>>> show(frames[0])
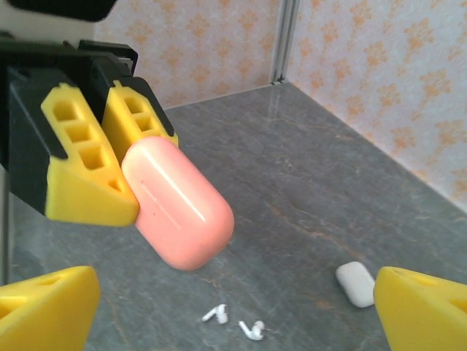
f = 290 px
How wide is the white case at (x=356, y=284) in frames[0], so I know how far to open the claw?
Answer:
0.043 m wide.
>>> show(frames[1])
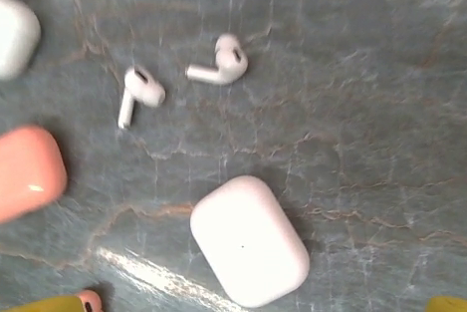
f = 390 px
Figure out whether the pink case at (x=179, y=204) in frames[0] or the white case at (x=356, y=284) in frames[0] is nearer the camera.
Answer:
The pink case.
